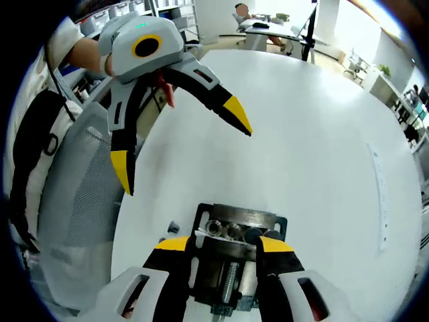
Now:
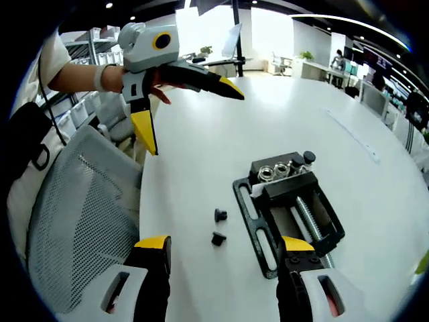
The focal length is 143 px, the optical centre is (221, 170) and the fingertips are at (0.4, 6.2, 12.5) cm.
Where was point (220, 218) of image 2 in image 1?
[171, 230]
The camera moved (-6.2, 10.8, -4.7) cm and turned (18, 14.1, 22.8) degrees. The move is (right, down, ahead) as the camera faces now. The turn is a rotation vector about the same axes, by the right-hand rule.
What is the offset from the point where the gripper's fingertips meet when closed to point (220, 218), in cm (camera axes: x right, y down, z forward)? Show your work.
Same point in image 1: (171, 230)
Lens distortion: too large to triangulate
Estimated depth ≈ 18.0 cm
Right of the camera ≈ -0.1 cm
Down from the camera ≈ 6.3 cm
From the fingertips = (right, down, depth) − fingertips = (-0.1, 6.3, 18.0) − (0.4, 6.2, 12.5) = (-0.5, 0.1, 5.5) cm
Between the fingers? no
